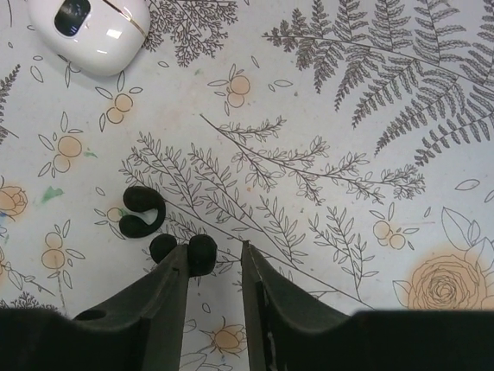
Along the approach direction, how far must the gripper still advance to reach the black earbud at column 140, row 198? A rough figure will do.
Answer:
34 mm
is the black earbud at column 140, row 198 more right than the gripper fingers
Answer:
No
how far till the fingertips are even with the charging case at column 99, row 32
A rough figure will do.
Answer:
77 mm
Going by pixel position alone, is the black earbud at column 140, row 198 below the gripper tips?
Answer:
No
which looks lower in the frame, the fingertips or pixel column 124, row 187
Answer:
The fingertips
